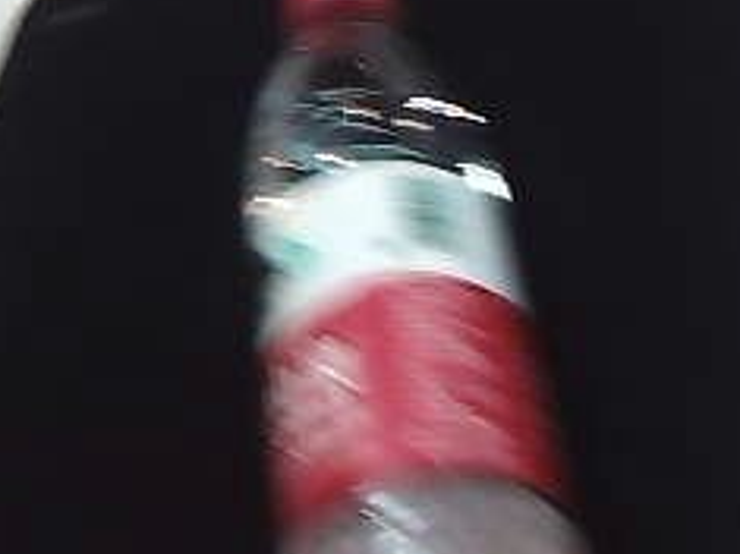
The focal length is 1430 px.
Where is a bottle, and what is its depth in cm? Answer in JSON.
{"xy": [429, 542], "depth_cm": 29.0}
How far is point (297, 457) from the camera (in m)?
0.32
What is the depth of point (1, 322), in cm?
49.4
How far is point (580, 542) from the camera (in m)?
0.34
